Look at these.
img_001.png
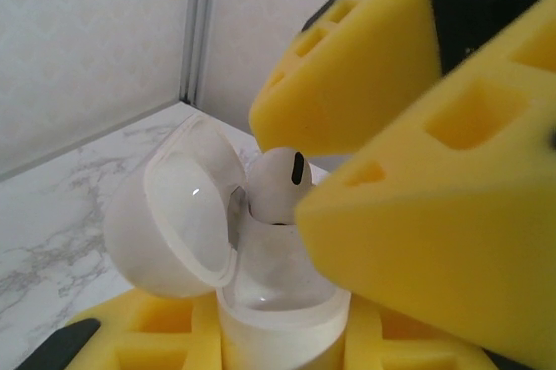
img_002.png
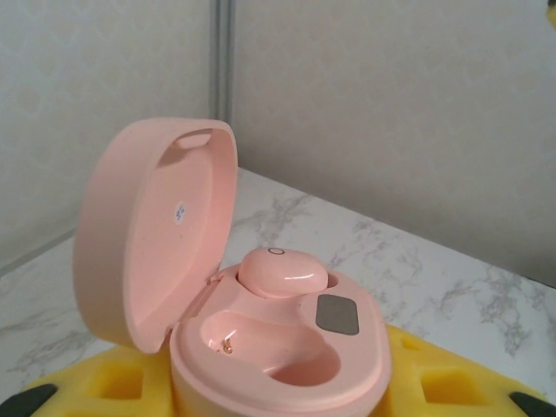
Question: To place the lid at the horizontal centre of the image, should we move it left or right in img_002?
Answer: right

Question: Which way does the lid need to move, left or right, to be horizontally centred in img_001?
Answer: right

